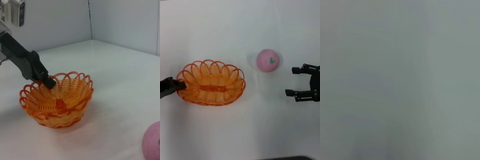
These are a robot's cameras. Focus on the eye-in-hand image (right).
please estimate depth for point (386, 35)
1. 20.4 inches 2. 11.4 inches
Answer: 2. 11.4 inches
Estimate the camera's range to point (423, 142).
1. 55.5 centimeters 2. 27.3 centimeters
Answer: 2. 27.3 centimeters
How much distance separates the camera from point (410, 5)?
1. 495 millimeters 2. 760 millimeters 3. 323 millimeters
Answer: 3. 323 millimeters
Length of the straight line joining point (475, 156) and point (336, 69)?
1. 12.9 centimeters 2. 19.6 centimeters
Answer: 1. 12.9 centimeters
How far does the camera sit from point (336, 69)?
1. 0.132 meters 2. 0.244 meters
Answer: 2. 0.244 meters
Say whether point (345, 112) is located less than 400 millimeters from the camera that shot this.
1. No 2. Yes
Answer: 2. Yes
